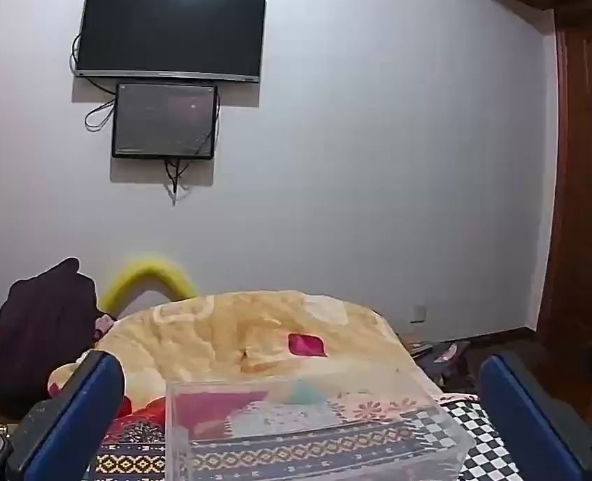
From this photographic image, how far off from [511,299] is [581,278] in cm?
46.7

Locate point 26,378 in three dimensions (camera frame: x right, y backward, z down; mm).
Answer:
(-571, -743, 294)

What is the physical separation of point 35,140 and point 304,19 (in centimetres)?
123.1

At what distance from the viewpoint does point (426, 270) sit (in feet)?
6.770

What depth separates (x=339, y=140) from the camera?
181.1 cm

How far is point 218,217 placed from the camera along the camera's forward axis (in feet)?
5.642

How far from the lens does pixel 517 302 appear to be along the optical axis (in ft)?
7.629

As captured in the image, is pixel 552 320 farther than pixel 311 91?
Yes

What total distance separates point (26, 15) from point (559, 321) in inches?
120.95

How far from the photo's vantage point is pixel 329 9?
5.564 ft

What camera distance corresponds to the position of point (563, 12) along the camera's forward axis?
191.7cm

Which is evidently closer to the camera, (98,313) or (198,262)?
(98,313)

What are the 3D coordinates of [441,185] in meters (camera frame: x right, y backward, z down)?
(0.712, -2.003, -0.267)

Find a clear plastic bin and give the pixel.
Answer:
[302,450]

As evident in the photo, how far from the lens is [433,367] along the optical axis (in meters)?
1.632

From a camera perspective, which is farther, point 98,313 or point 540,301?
point 540,301

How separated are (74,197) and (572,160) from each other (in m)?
2.491

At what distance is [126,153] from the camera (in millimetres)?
1499
